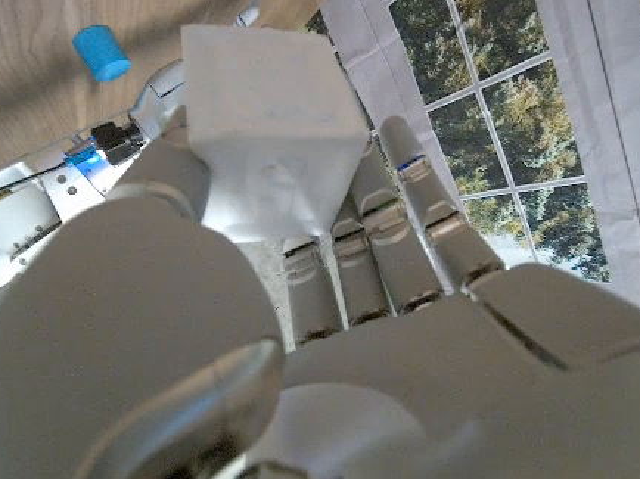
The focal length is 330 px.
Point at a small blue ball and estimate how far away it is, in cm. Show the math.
Position in the image: (101, 52)
Opposite edges: (84, 62), (117, 43)
Size in the image = √((117 − 84)² + (62 − 43)²) = 38 px
True size ≈ 3.8 cm
Depth = focal length × true size / size in the image = 330 × 3.8 / 38 = 33.0 cm
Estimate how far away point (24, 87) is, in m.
0.353
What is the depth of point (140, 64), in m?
0.462
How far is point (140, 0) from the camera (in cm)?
33.5
